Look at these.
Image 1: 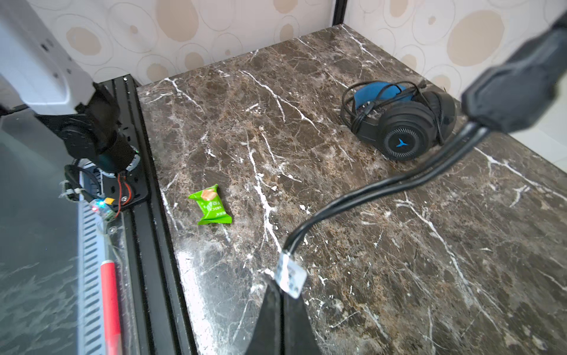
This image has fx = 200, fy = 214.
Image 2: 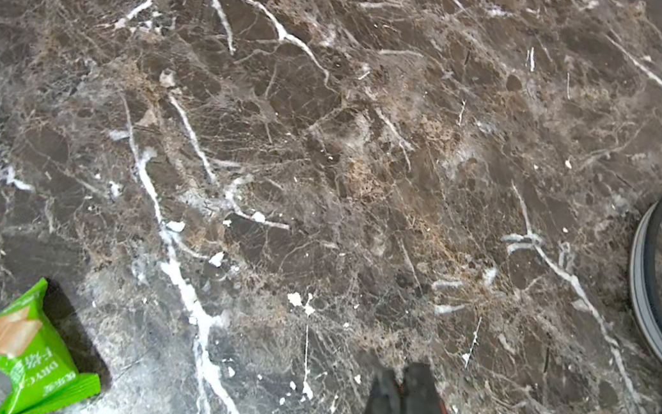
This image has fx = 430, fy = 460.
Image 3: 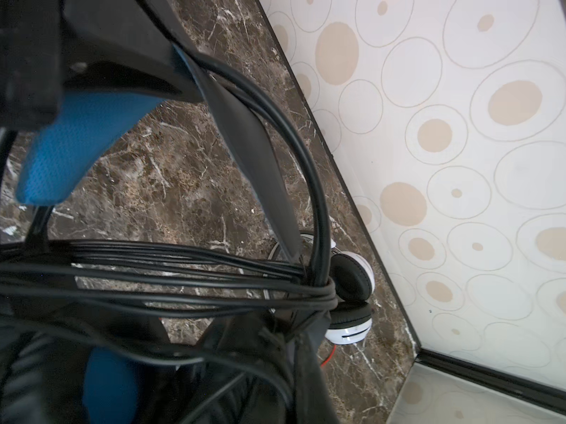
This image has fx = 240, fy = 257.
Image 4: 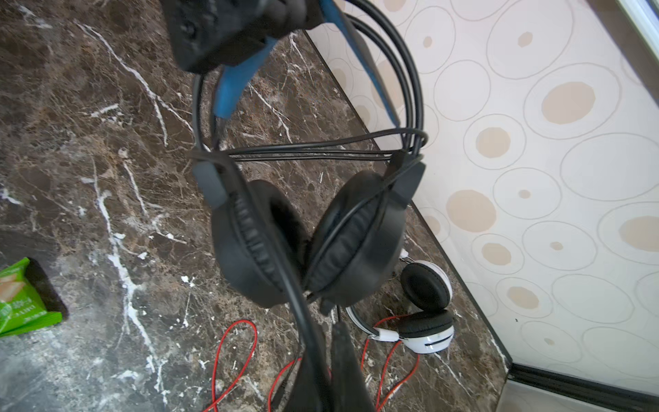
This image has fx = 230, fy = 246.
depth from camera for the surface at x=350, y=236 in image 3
22.1 in or so.
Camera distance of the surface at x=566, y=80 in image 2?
About 14.7 in from the camera.
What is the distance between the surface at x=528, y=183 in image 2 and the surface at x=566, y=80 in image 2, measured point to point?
They're about 4.5 in apart.
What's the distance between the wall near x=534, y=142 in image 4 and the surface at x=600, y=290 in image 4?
Around 11.3 in.
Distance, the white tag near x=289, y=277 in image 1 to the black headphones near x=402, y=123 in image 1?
13.6 in or so.
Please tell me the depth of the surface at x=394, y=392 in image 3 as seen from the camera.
Its depth is about 22.0 in.
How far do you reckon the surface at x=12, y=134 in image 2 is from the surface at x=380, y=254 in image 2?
11.5 in or so.
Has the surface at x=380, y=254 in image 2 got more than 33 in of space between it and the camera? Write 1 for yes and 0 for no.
0
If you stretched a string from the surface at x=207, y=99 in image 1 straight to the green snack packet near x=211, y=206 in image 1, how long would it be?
About 11.9 in.
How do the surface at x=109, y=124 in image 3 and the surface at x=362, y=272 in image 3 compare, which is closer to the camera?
The surface at x=109, y=124 in image 3, by the look of it.
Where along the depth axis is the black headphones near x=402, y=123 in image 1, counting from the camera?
Its depth is about 13.4 in.
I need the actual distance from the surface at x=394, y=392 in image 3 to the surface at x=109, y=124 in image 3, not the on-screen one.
About 28.1 in apart.
